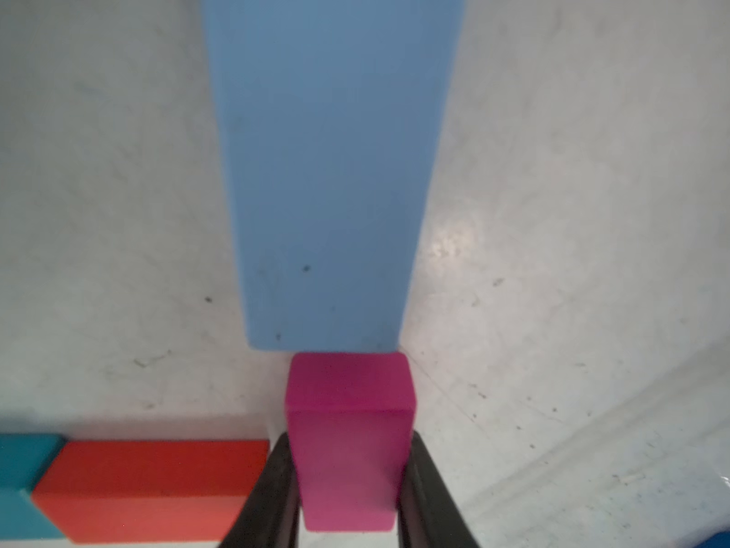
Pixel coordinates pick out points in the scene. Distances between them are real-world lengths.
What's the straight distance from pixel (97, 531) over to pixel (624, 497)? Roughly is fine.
20 centimeters

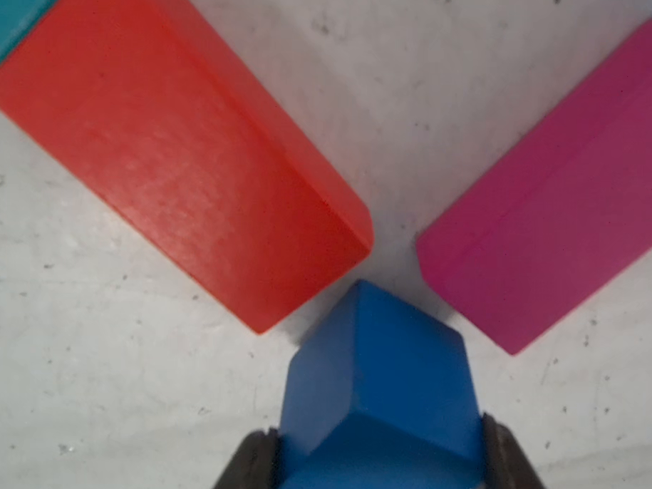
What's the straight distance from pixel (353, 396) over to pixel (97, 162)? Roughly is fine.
5 centimeters

